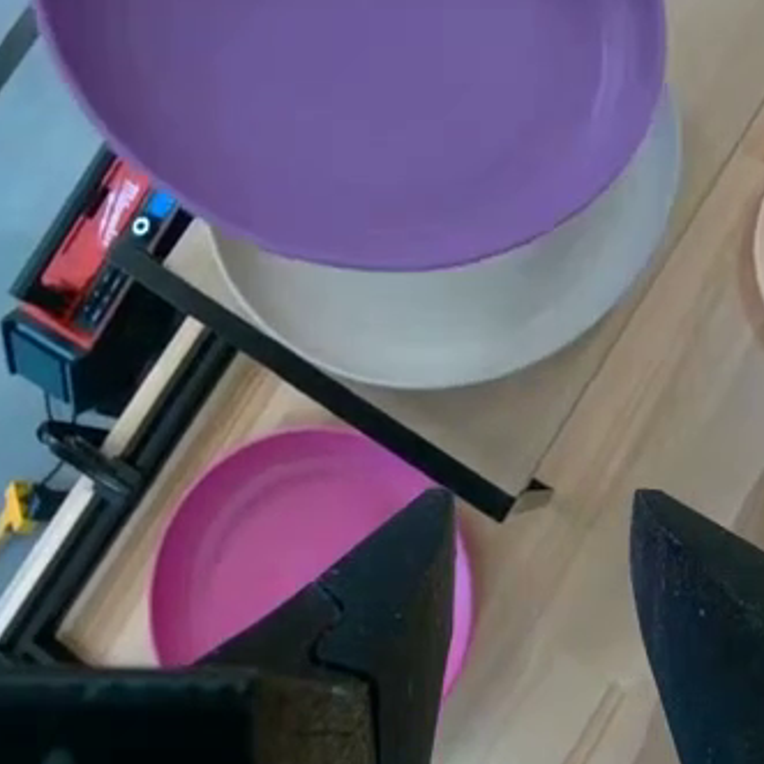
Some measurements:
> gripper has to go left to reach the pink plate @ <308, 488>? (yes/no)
yes
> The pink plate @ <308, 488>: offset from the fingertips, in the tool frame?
left 121 mm, down 157 mm and forward 318 mm
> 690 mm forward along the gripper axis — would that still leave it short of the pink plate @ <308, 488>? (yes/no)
no
